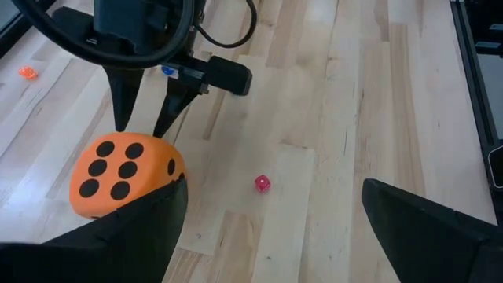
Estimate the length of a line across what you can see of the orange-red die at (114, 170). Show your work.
Actual span ≈ 9.2 cm
Edges: (70, 191), (170, 144)
Span in the image = √((170 - 70)² + (191 - 144)²) = 110 px
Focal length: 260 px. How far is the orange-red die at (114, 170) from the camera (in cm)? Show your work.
Distance from the camera = focal length × actual span / span in the image = 260 × 9.2 / 110 = 21.7 cm
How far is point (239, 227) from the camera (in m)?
0.270
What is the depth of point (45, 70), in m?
0.407
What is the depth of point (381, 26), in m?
0.401
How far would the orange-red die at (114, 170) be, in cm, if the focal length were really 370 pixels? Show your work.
Distance from the camera = focal length × actual span / span in the image = 370 × 9.2 / 110 = 30.9 cm
